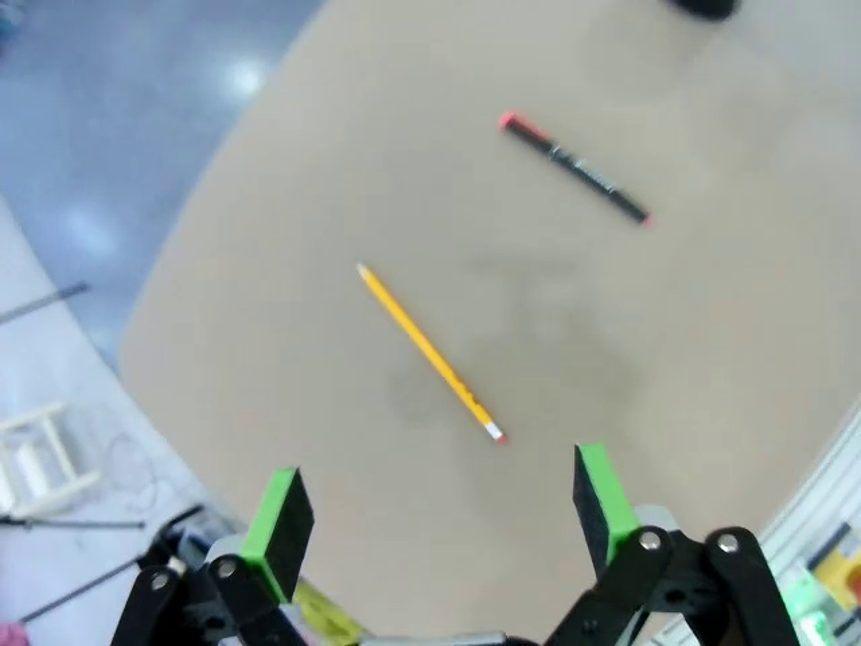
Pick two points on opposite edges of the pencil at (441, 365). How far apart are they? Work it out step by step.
True size ≈ 18.7 cm
Edge pixels: (357, 263), (504, 443)
Size in pixels = √((504 - 357)² + (443 - 263)²) = 232 px
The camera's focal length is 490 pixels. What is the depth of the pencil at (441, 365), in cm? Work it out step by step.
Distance from the camera = focal length · true size / size in pixels = 490 · 18.7 / 232 = 39.5 cm
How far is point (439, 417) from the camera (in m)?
0.390
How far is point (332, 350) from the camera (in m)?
0.410
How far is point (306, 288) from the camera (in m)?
0.413
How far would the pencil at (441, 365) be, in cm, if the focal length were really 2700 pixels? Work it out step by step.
Distance from the camera = focal length · true size / size in pixels = 2700 · 18.7 / 232 = 217.6 cm
